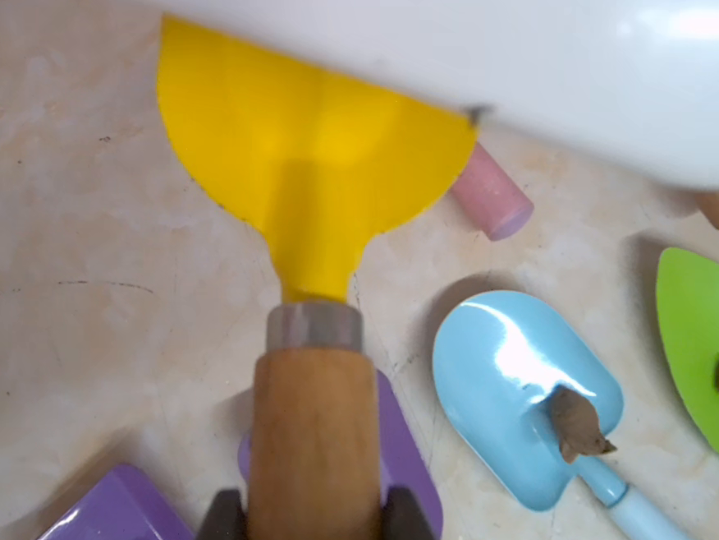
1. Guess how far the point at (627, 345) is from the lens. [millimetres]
292
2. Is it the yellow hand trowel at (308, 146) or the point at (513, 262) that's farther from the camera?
point at (513, 262)
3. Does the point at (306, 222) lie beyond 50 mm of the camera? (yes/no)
yes
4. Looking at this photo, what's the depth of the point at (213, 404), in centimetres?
26.5
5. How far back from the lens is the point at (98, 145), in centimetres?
28.2
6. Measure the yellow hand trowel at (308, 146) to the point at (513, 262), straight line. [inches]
7.8
